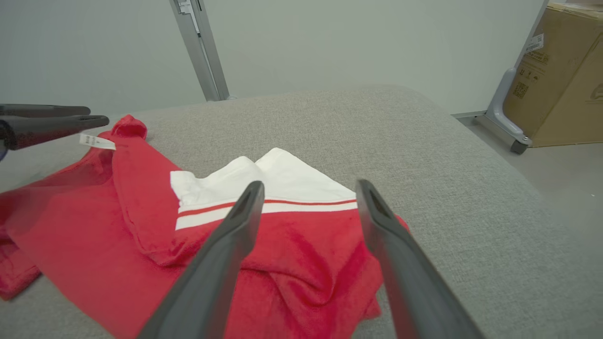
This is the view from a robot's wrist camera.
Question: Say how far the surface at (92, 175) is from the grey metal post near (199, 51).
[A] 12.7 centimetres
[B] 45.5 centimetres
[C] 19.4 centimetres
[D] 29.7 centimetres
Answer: B

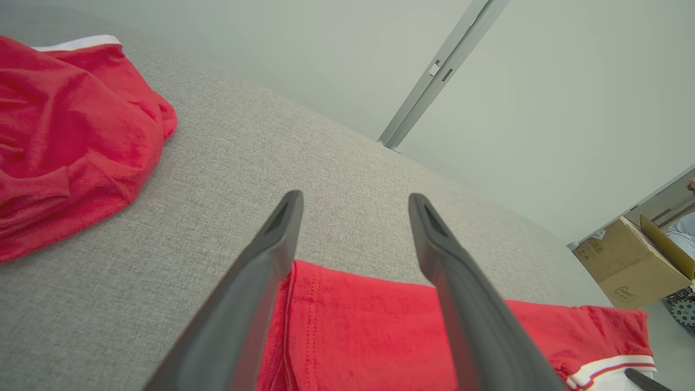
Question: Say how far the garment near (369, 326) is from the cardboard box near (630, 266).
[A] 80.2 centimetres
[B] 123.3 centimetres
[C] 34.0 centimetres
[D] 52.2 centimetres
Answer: B

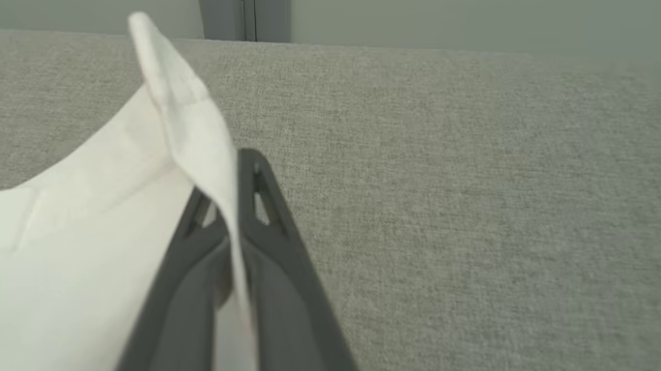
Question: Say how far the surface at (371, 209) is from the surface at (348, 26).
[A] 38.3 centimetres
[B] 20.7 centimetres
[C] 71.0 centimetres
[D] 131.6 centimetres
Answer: A

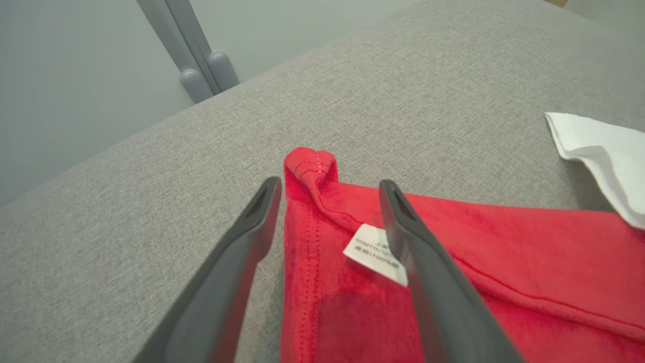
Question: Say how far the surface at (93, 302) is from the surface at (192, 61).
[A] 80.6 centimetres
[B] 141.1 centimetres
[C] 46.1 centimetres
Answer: C

